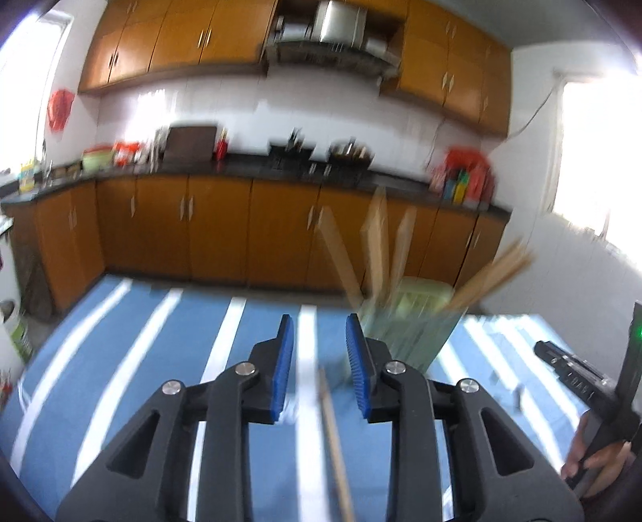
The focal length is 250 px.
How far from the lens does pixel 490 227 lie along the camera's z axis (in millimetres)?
1554

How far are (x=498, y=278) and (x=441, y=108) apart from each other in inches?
71.27

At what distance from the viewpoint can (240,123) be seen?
1564 mm

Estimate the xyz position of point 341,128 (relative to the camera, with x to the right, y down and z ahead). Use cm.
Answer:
(16.3, -101.1, 167.7)

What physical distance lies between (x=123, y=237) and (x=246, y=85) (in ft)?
4.561

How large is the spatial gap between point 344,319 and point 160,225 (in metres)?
1.339

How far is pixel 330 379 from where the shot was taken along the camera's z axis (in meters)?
0.322

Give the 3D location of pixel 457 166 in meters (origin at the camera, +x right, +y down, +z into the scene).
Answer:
(1.156, -0.802, 1.739)

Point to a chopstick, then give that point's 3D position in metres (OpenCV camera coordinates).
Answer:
[335, 438], at (0.018, 0.206, 0.235)

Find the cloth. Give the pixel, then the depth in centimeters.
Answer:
(133, 361), 25.8 centimeters

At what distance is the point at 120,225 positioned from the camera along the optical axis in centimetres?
121.2

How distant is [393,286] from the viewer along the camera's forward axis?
8.71 inches

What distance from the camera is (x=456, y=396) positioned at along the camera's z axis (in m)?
0.061

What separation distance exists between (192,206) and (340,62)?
52.41 inches

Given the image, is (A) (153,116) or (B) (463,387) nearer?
(B) (463,387)

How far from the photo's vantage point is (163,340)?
1.033 ft

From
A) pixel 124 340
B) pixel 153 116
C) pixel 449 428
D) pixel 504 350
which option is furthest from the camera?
pixel 153 116

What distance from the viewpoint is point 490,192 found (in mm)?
1662

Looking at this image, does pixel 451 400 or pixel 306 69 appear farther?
pixel 306 69
